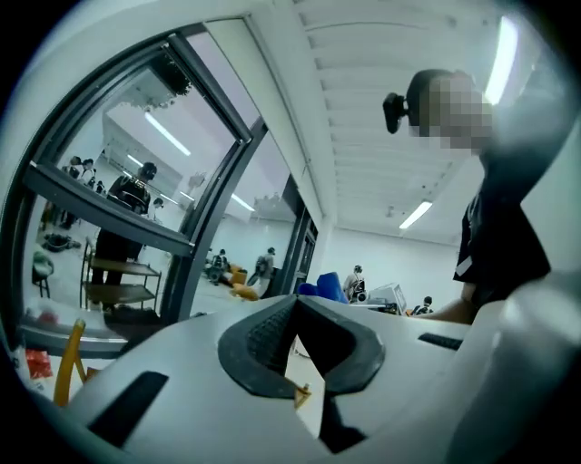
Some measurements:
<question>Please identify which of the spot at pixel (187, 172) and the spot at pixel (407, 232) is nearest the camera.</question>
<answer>the spot at pixel (187, 172)</answer>
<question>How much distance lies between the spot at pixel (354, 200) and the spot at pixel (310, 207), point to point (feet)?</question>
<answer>4.1 feet</answer>
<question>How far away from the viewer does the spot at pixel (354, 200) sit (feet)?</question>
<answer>9.3 feet</answer>
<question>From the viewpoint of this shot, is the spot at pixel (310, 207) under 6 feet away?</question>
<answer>no</answer>
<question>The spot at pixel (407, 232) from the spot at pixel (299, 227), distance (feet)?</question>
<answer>9.9 feet</answer>
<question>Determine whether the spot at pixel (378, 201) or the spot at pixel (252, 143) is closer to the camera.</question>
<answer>the spot at pixel (252, 143)</answer>
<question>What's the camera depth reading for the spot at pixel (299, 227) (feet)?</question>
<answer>7.8 feet</answer>
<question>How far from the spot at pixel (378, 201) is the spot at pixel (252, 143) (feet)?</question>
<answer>8.7 feet</answer>
